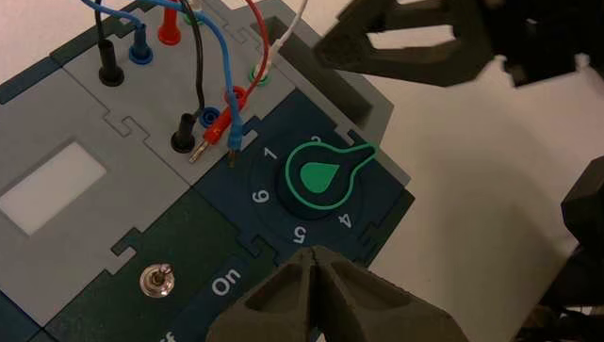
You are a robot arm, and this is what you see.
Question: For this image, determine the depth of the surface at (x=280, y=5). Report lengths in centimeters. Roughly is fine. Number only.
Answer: 30

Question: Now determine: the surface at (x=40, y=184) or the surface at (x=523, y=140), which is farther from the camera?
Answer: surface at (x=523, y=140)

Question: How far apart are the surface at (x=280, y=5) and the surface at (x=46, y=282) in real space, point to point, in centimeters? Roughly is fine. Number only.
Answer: 23

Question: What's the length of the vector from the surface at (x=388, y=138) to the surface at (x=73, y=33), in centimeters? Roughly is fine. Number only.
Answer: 29

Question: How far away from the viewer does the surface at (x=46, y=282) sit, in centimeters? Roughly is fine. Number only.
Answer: 19

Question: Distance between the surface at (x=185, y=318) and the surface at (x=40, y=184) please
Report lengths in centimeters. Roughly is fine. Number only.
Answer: 10

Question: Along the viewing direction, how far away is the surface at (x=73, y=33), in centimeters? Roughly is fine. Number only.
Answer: 33

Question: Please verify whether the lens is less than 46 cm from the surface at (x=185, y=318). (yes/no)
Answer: Yes

